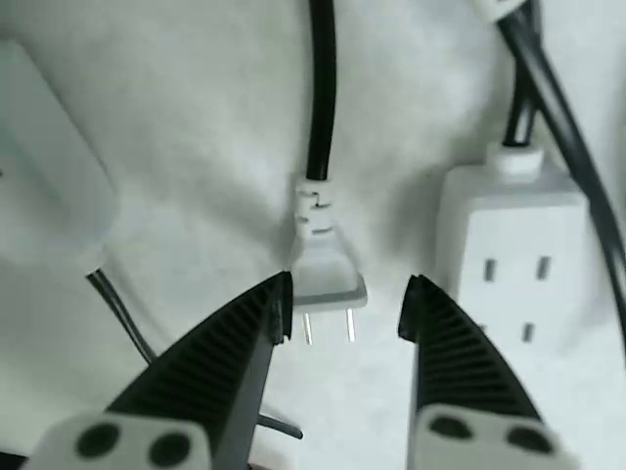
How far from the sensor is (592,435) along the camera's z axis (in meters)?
0.188

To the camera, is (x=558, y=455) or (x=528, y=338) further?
(x=528, y=338)

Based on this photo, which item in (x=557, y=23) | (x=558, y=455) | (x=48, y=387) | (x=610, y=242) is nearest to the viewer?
(x=558, y=455)

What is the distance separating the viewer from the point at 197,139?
113 millimetres

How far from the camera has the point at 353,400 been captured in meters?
0.185

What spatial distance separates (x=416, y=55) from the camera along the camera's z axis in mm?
96

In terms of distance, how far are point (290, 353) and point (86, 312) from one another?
0.075 metres

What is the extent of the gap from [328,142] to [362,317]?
6.8 centimetres

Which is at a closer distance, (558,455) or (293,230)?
(558,455)

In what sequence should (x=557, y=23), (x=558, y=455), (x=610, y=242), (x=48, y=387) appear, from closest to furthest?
(x=558, y=455) → (x=557, y=23) → (x=610, y=242) → (x=48, y=387)

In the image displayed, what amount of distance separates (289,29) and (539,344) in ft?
0.333

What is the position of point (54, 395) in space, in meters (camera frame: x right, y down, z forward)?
(-0.112, 0.074, 0.197)

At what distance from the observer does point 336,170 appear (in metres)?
0.116

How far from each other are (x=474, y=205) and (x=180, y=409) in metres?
0.075

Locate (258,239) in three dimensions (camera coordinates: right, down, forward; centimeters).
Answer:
(-1.5, 0.3, 13.3)

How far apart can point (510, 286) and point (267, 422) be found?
124 millimetres

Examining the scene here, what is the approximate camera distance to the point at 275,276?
12.4 cm

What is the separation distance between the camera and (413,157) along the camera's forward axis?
111 millimetres

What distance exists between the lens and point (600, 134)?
0.341ft

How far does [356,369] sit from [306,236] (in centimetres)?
7.3

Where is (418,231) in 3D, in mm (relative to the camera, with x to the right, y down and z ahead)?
(31, 1, 126)

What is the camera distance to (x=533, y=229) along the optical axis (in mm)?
101
